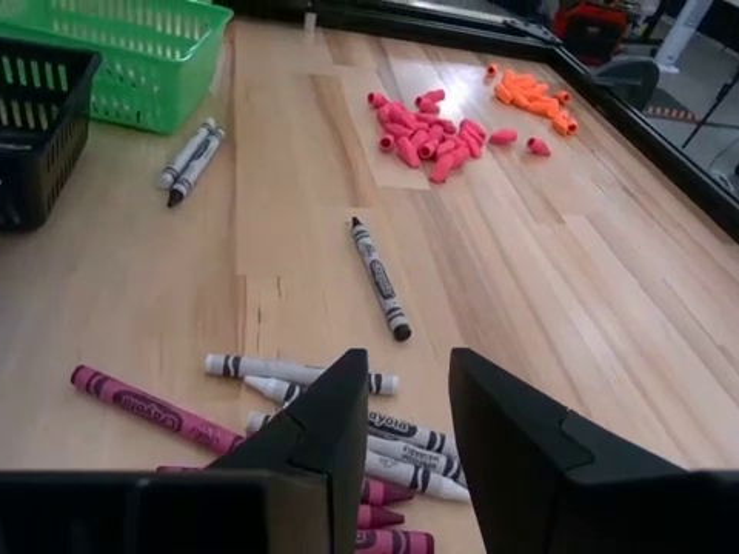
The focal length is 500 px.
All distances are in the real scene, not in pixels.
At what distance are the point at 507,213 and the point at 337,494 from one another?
0.316m

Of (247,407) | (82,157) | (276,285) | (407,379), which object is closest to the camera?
(247,407)

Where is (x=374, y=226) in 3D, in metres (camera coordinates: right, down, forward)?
(0.003, -0.031, 0.307)

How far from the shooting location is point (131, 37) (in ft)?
1.227

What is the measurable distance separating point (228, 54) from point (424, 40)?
0.250m

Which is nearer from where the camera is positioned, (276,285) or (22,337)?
(22,337)

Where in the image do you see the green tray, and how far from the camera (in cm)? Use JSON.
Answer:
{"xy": [157, 70], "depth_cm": 29.3}

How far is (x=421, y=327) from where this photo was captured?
0.831 ft

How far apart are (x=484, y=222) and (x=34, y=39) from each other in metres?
0.292

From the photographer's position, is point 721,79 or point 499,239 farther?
point 721,79

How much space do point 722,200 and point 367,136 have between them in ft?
0.972

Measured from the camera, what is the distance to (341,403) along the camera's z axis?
7.6 cm

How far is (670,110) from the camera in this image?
304.1cm

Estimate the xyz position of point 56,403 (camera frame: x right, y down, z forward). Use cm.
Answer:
(-11.7, 4.7, 18.4)

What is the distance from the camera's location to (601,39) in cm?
326.0

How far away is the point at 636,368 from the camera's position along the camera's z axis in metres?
0.267

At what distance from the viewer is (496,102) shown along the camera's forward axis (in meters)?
0.501

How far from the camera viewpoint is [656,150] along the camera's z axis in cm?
47.1
